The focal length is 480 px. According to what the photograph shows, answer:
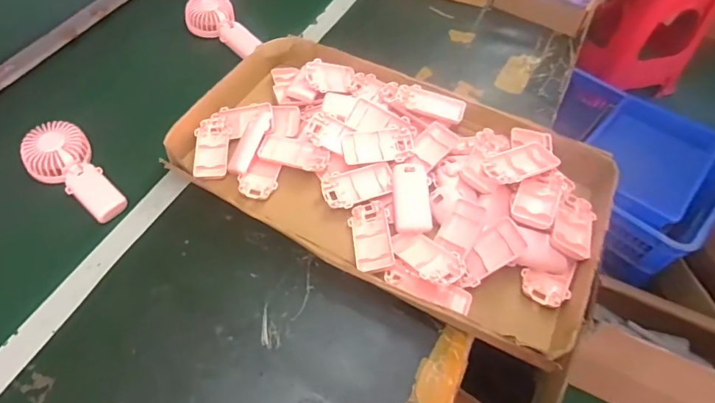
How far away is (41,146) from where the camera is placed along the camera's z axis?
60.1 cm

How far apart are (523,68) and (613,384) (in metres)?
0.813

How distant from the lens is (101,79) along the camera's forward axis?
0.841 m

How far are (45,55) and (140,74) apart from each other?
203 mm

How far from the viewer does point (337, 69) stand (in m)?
0.730

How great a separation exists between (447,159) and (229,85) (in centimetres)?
32.8

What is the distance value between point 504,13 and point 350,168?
1.639 ft

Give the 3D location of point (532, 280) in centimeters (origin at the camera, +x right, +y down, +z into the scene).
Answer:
(19.6, 8.9, 59.7)

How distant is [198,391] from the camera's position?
0.485 m

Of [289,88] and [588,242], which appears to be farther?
[289,88]

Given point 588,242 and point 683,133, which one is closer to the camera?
point 588,242

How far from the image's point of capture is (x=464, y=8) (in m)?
0.931

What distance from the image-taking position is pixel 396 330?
1.806ft

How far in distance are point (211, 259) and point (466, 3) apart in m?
0.690

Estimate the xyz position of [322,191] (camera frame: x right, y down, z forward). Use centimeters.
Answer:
(-4.9, -1.4, 62.2)

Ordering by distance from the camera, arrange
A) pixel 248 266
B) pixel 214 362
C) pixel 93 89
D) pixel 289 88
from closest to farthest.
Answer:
pixel 214 362 < pixel 248 266 < pixel 289 88 < pixel 93 89

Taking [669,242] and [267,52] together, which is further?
[669,242]

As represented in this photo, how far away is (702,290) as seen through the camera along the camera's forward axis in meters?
1.318

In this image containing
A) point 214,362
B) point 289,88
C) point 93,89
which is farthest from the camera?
point 93,89

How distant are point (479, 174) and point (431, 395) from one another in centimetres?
26.8

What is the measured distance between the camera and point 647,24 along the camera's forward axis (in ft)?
5.624

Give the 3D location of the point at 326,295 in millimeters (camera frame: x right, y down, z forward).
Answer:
(-40, 106, 557)

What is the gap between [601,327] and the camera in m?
1.186
